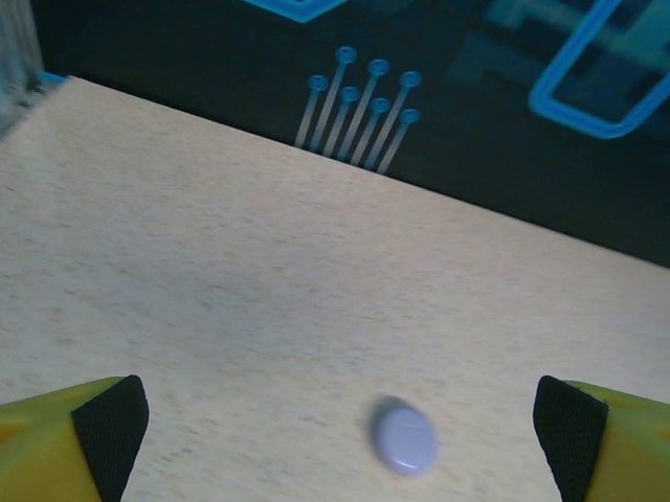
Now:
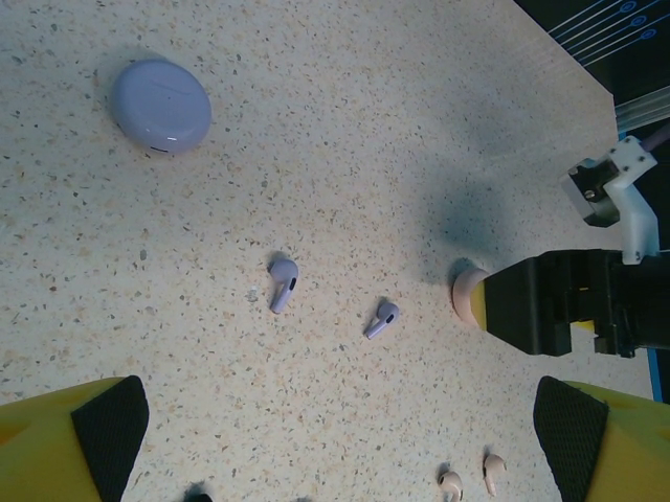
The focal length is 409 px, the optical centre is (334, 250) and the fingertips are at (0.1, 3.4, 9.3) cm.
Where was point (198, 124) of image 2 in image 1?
[431, 452]
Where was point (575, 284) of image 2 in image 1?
out of view
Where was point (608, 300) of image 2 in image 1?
out of view
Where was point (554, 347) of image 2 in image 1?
out of view
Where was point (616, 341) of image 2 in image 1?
out of view
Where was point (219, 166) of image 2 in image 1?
[444, 478]
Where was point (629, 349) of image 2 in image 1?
out of view
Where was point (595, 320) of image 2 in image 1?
out of view
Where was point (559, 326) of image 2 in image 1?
out of view
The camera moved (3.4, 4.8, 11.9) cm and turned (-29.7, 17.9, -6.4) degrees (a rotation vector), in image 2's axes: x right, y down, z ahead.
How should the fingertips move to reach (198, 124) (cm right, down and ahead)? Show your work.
Same point in image 1: (431, 452)
Lens distortion: small
Corrected for the turn = (431, 452) rotated by (29.7, -17.9, 6.4) degrees = (287, 225)
Disparity in y = 225 - 124 = 101 px
Pixels from centre = 225 - 250 = -25 px
Depth = (focal length * move down - pixels from centre * move ahead) / disparity = (409 * 4.8 - (-25) * 11.9) / 101 = (1963.2 - (-297.5)) / 101 = 2260.7 / 101 = 22.4 cm
Right of the camera = (x - centre x) * depth / focal length = (198 - 334) * 22.4 / 409 = -7.4 cm
Down from the camera = (y - centre y) * depth / focal length = (124 - 250) * 22.4 / 409 = -6.9 cm
From the fingertips = (right, down, depth) - fingertips = (-7.4, -6.9, 22.4) - (0.1, 3.4, 9.3) = (-7.5, -10.3, 13.1) cm
Between the fingers? no
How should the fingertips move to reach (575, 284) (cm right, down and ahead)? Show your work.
Same point in image 1: out of view, so can't triangulate
Estimated depth: about 24.8 cm
Right of the camera = (x - centre x) * depth / focal length = (575 - 334) * 24.8 / 409 = 14.6 cm
Down from the camera = (y - centre y) * depth / focal length = (284 - 250) * 24.8 / 409 = 2.1 cm
From the fingertips = (right, down, depth) - fingertips = (14.6, 2.1, 24.8) - (0.1, 3.4, 9.3) = (14.5, -1.3, 15.5) cm
Between the fingers? no
